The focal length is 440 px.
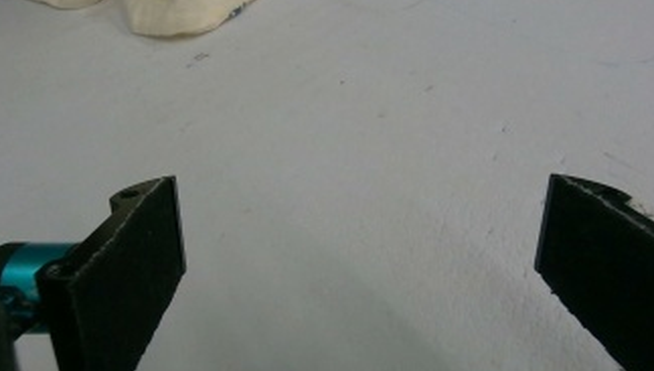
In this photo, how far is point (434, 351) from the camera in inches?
5.47

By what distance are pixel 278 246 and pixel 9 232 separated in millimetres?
109

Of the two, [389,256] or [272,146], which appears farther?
[272,146]

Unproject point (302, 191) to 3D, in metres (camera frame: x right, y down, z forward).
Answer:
(-0.010, 0.002, 0.181)

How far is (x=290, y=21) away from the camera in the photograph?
26.8 centimetres

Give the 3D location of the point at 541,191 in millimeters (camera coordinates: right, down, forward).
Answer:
(87, 2, 181)

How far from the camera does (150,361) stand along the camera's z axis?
13.8cm

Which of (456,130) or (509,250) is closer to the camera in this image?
(509,250)

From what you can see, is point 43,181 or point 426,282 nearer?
point 426,282

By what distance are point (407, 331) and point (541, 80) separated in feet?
0.514

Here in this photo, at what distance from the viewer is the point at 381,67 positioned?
23.5 cm

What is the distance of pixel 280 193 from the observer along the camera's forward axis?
0.592 ft

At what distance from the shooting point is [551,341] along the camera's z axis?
0.141m

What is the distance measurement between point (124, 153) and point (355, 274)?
4.70 inches

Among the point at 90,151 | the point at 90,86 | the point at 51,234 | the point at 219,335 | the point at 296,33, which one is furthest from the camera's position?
the point at 296,33

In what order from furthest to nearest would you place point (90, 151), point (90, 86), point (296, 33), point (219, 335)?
point (296, 33), point (90, 86), point (90, 151), point (219, 335)

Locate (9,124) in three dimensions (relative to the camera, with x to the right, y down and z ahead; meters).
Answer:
(-0.159, -0.030, 0.212)

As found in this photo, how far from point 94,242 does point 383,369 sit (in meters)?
0.098

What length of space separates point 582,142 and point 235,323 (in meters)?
0.167

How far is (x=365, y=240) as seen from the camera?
16.6 cm

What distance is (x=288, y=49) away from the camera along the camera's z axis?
0.247 metres

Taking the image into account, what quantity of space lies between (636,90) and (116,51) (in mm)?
280

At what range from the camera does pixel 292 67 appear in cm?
23.6
